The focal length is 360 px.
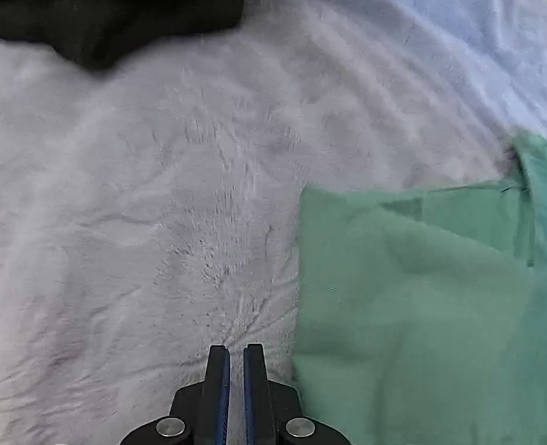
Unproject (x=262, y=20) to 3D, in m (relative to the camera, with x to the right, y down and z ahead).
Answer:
(-0.004, -0.142, 0.227)

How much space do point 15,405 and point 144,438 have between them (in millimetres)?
68

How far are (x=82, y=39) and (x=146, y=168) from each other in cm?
9.7

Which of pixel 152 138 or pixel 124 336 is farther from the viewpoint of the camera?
pixel 152 138

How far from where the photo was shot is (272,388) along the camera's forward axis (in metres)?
0.091

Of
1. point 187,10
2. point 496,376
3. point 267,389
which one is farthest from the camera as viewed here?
point 187,10

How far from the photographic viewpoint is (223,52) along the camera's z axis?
19.8 centimetres

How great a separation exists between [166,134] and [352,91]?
0.120 metres

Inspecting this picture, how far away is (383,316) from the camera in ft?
0.432

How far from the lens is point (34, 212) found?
0.401 feet

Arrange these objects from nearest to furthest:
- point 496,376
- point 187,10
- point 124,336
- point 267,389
point 267,389 → point 124,336 → point 496,376 → point 187,10

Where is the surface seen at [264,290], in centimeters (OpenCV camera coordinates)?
(-0.3, 2.6, 13.7)

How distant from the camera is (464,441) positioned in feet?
0.406

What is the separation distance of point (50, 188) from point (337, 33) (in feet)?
0.734

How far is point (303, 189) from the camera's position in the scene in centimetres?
16.4

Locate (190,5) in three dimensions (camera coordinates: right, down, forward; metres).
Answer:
(-0.049, -0.143, 0.202)

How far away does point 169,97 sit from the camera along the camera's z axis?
0.169 m

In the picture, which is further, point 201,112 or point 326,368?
point 201,112

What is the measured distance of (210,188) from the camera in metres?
0.151

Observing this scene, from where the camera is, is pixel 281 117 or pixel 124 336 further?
pixel 281 117

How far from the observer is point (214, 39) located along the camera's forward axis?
20.3 cm

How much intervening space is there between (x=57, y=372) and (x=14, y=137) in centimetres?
11.0

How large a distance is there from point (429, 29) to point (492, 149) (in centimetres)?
15.3
